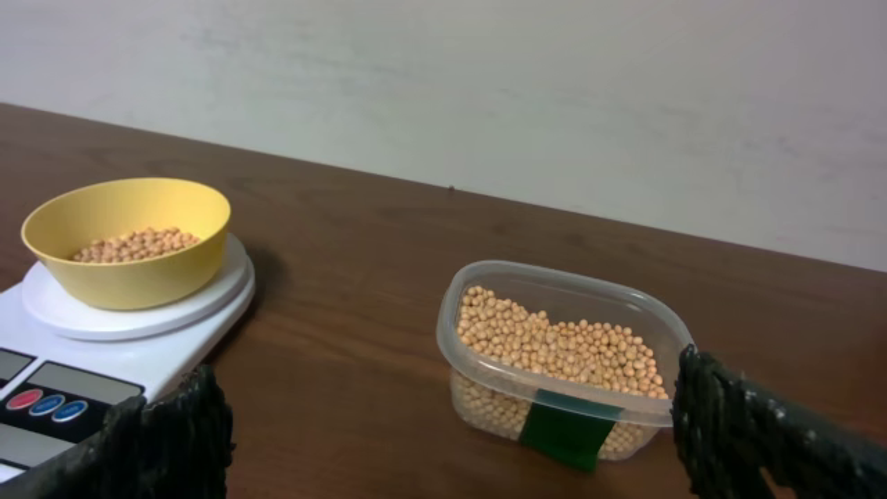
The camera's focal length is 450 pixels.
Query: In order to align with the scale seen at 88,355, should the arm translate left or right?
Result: Looks like left.
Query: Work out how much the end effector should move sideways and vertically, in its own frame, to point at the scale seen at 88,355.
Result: Move the gripper 0.216 m to the left and 0.103 m down.
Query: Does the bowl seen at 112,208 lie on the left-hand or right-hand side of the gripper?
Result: Left, judging by the image.
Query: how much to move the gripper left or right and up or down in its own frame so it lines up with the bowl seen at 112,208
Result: The sideways and vertical offset from the gripper's axis to the bowl seen at 112,208 is 0.247 m to the left and 0.042 m down.
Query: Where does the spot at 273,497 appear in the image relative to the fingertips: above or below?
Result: In the image, the spot at 273,497 is below the fingertips.
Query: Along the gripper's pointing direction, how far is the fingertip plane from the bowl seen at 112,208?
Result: It's 0.244 m.
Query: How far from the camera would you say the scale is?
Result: Estimated at 0.273 m.
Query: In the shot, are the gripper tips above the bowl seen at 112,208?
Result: No.
